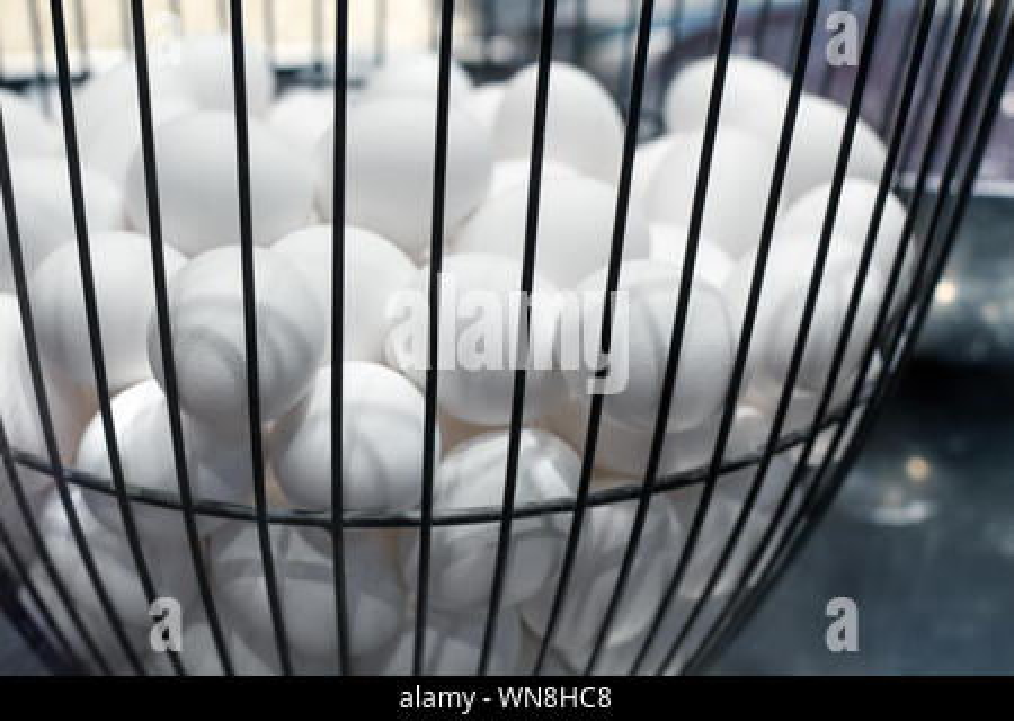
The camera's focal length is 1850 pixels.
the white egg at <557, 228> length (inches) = 2.1
